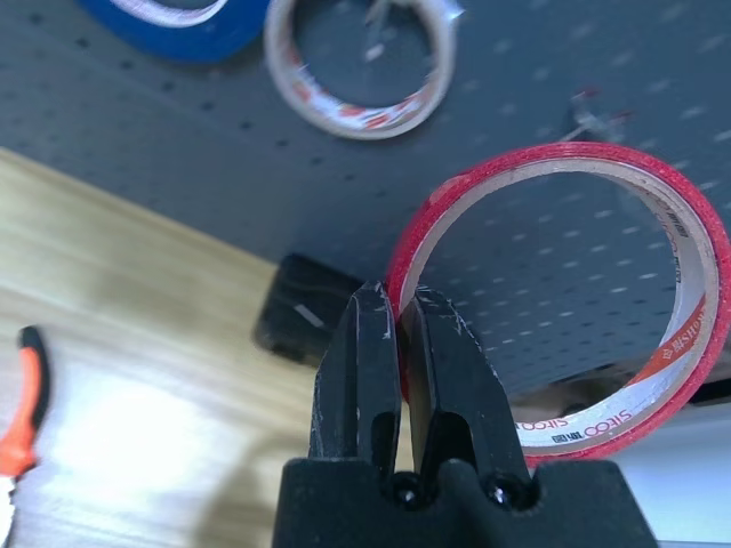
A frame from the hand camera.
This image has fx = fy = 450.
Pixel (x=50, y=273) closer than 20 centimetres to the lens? no
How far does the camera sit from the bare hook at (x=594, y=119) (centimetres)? About 23.3 centimetres from the camera.
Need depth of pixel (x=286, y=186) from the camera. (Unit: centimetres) Estimated at 32.0 centimetres.
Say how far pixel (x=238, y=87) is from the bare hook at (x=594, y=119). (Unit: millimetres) ~196 millimetres
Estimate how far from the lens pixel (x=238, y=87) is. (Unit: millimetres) Maybe 258 millimetres.
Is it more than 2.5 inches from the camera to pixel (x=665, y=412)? yes
